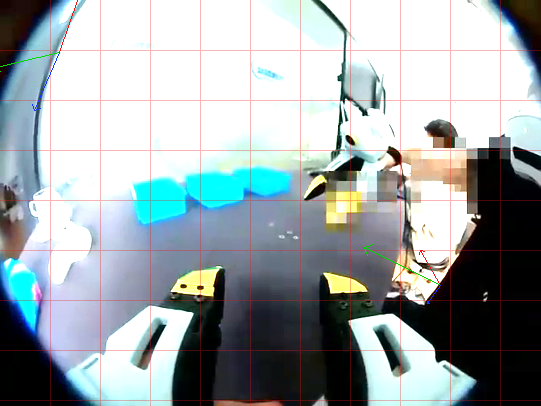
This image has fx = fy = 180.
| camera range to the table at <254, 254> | 0.265 m |
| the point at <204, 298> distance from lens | 0.071 m |
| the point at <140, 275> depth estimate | 0.172 m |
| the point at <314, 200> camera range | 0.552 m |
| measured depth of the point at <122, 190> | 0.454 m |
